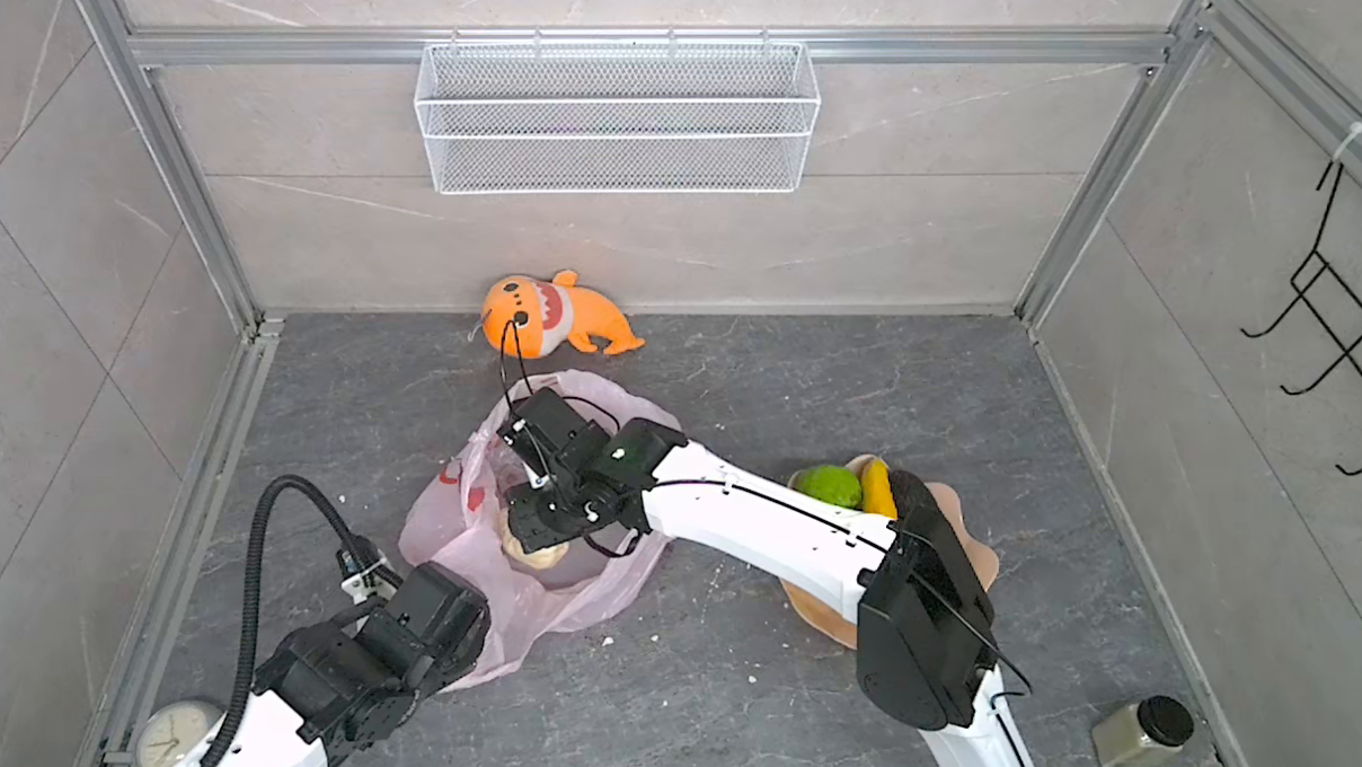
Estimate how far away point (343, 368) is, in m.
1.170
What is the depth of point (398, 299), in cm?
125.9
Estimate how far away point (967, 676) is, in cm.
54.6
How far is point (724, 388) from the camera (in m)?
1.141
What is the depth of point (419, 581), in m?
0.605
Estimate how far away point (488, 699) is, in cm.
87.2
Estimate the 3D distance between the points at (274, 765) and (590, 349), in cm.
75.6
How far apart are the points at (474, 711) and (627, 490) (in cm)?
38.7
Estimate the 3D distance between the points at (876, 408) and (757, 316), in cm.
22.5
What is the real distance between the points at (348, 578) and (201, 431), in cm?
58.3
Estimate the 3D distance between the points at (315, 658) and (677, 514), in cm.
26.9
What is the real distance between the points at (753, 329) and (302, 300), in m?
0.685
